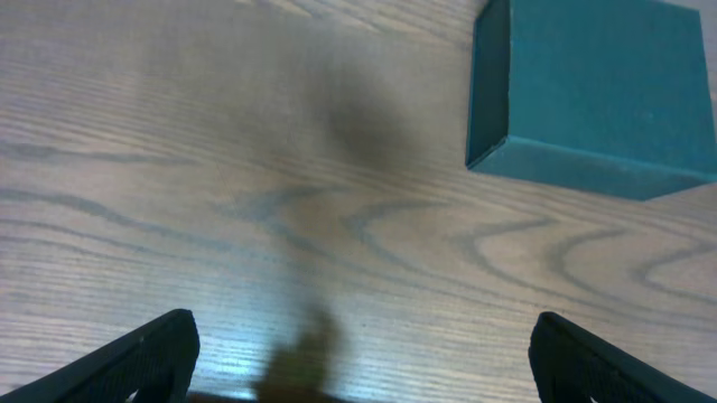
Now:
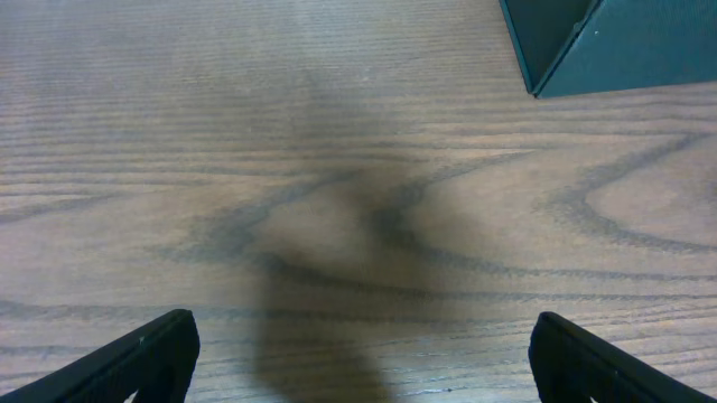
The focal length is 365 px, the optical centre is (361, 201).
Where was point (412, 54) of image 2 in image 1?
[402, 117]
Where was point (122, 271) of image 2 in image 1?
[189, 212]
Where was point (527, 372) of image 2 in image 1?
[408, 326]
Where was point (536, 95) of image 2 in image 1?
[469, 168]
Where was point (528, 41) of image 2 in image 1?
[474, 134]
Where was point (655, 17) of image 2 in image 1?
[534, 155]
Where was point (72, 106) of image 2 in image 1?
[167, 89]
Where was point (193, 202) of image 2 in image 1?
[240, 180]
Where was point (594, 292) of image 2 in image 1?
[458, 294]
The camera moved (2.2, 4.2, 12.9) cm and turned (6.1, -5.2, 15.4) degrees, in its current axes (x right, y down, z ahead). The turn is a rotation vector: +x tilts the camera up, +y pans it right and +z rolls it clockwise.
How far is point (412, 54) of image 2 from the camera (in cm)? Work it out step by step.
Same point in image 1: (402, 117)
Lens distortion: small
Without the rotation = (402, 117) rotated by (-6.1, 5.2, -15.4) degrees = (416, 144)
Shift in y = 144 − 54 = 90 px
Pixels from centre = 144 − 201 = -57 px
Depth = (focal length × move down − pixels from centre × move ahead) ÷ shift = (365 × 4.2 − (-57) × 12.9) ÷ 90 = (1533 − (-735.3)) ÷ 90 = 2268.3 ÷ 90 = 25.2 cm
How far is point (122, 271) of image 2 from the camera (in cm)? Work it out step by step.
Same point in image 1: (189, 212)
Lens distortion: small
Without the rotation = (189, 212) rotated by (-6.1, 5.2, -15.4) degrees = (239, 290)
Shift in x = 239 − 122 = 117 px
Pixels from centre = 239 − 361 = -122 px
Depth = (focal length × move right − pixels from centre × move ahead) ÷ shift = (365 × 2.2 − (-122) × 12.9) ÷ 117 = (803 − (-1573.8)) ÷ 117 = 2376.8 ÷ 117 = 20.3 cm
